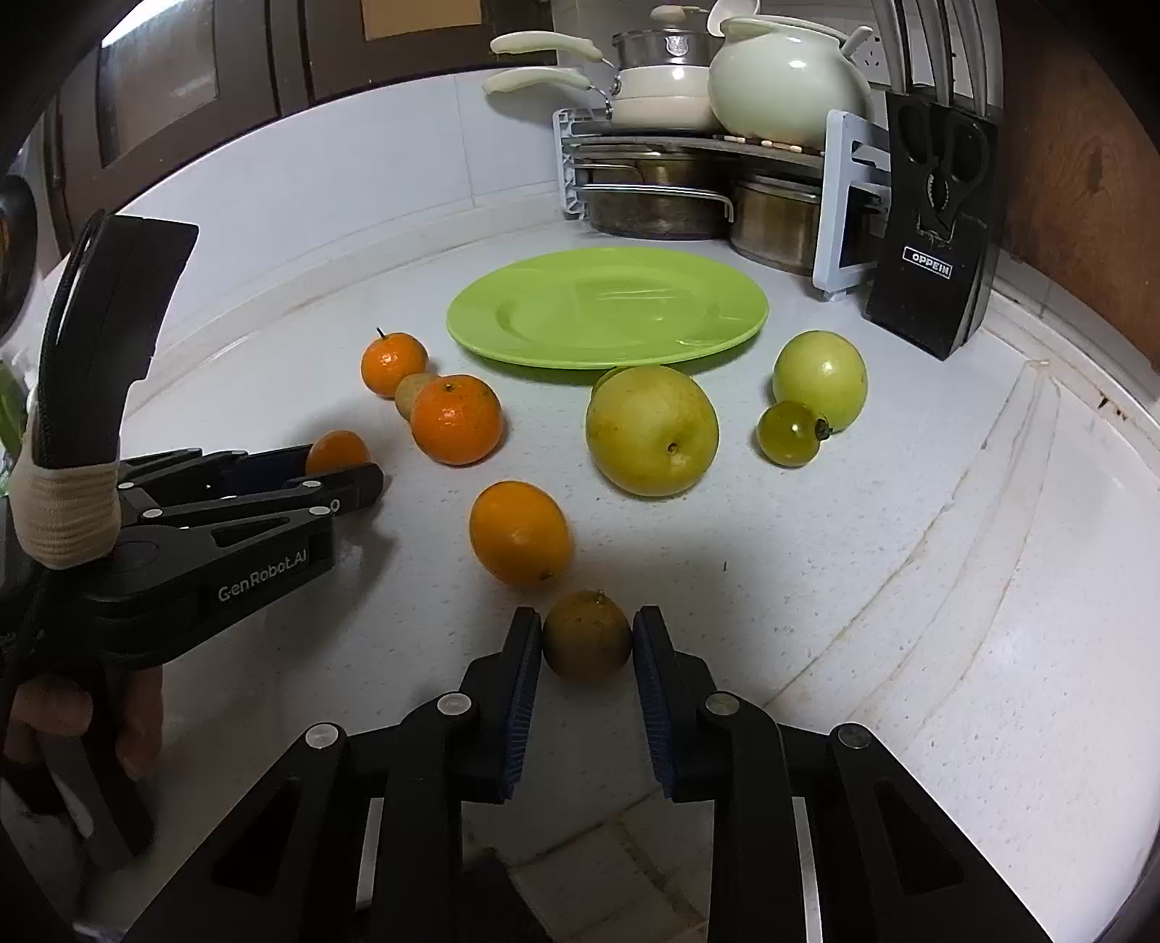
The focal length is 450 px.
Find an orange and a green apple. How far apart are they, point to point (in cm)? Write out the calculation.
Orange: pixel (517, 528), depth ≈ 13.6 cm
Green apple: pixel (650, 427), depth ≈ 14.8 cm
Gap in the image plane ≈ 5.4 cm
Depth gap = 14.8 - 13.6 = 1.2 cm
Straight-line distance = √(gap in the image plane² + depth gap²) = √(5.4² + 1.2²) = 5.5 cm
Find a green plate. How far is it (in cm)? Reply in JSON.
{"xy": [581, 309], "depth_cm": 29.8}
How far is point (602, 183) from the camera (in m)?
0.411
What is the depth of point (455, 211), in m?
0.474
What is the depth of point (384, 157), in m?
0.377
